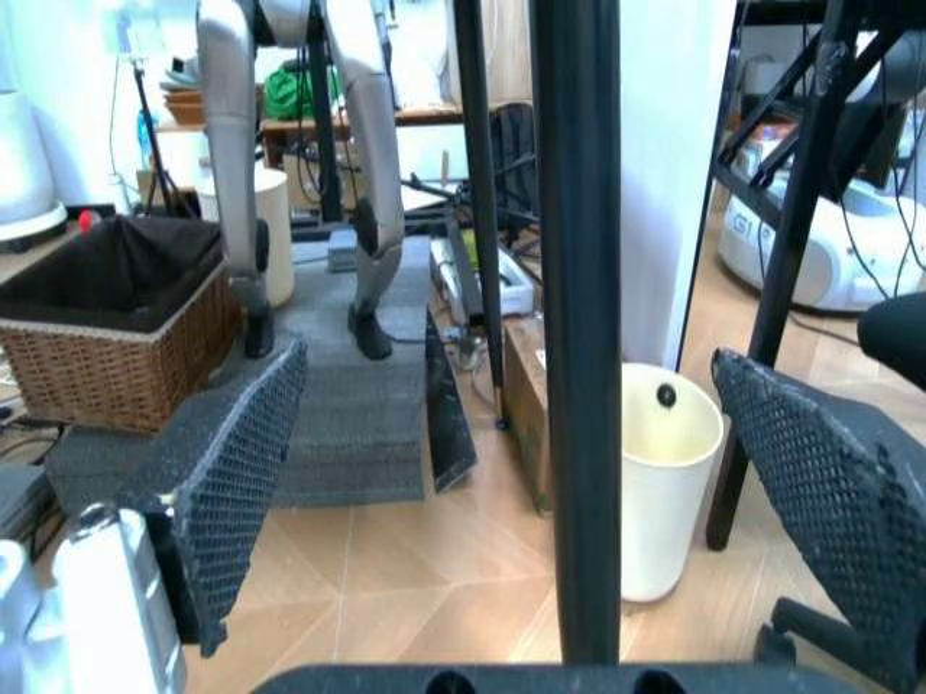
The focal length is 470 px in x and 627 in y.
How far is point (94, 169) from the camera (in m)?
2.344
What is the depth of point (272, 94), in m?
2.077
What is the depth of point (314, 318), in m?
1.340
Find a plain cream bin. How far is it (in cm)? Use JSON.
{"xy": [670, 441], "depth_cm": 86.3}
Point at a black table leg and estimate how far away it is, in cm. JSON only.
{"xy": [573, 39], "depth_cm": 22.7}
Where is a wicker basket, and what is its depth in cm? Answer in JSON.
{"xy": [94, 376], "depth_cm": 92.1}
